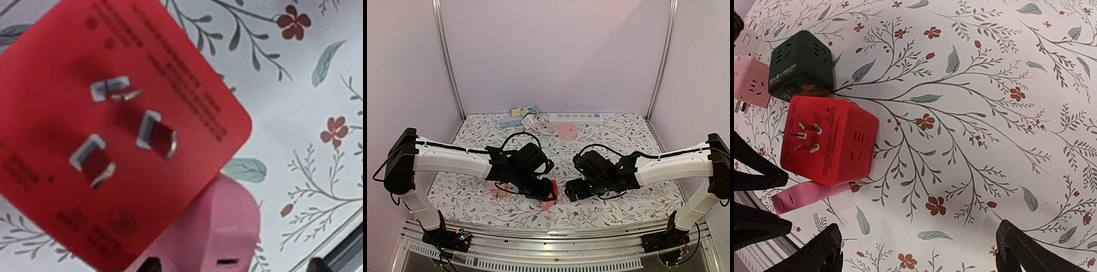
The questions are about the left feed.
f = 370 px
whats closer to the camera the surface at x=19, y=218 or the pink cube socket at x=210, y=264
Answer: pink cube socket at x=210, y=264
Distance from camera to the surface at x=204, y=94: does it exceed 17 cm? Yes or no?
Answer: no
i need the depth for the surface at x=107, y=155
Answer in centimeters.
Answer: 8.6
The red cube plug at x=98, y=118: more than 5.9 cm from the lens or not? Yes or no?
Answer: yes
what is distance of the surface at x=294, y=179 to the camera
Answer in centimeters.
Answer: 18.2
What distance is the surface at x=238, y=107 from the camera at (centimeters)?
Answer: 9.7
